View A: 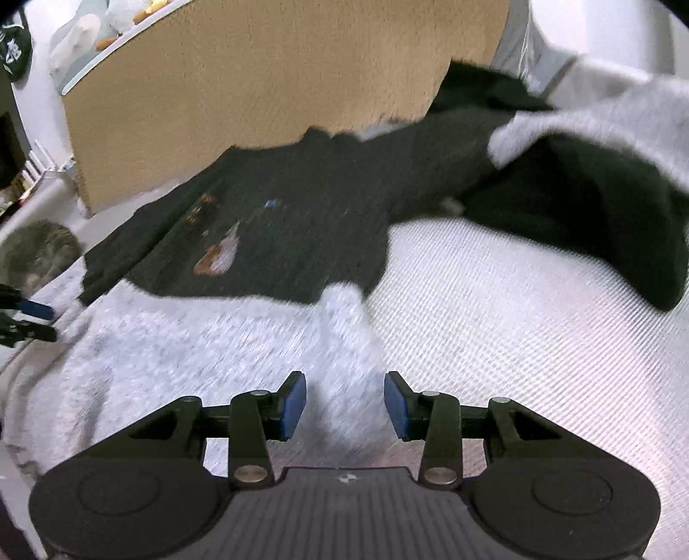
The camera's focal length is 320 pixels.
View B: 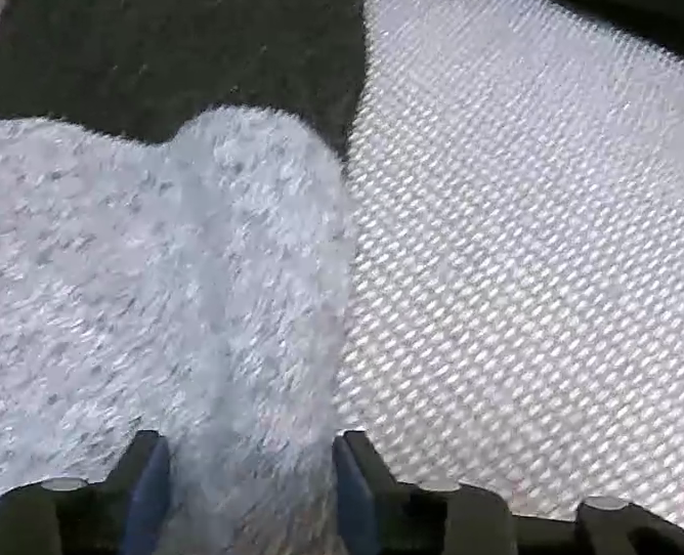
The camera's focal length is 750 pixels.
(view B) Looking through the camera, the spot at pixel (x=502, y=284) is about 7.7 in away.
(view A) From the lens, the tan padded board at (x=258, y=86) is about 20.8 in away.
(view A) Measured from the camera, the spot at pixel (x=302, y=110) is 21.7 in away.
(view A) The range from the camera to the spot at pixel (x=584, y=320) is 6.2 in.
